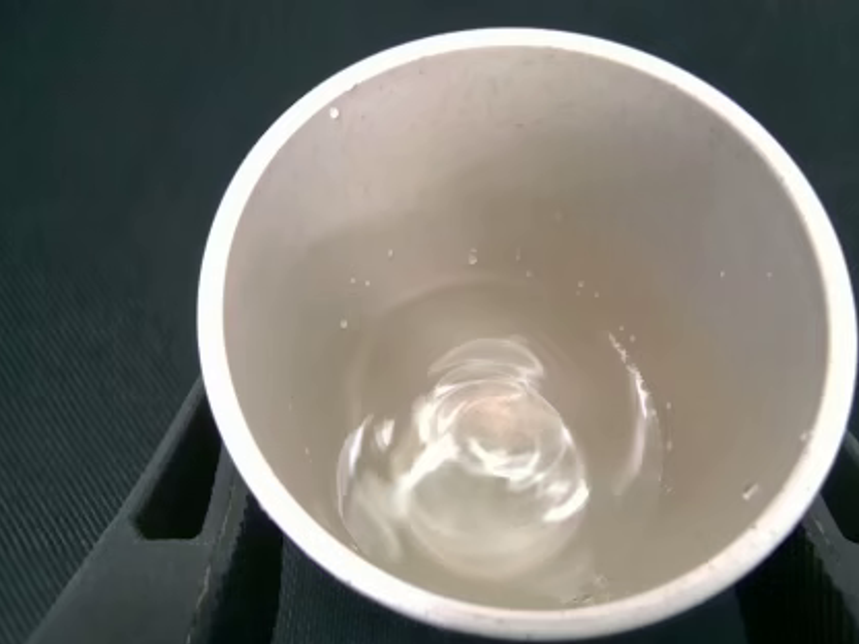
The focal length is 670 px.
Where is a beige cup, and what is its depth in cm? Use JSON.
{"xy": [511, 157], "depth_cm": 10.6}
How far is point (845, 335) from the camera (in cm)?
7.4
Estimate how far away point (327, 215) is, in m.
0.100
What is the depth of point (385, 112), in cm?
9.5
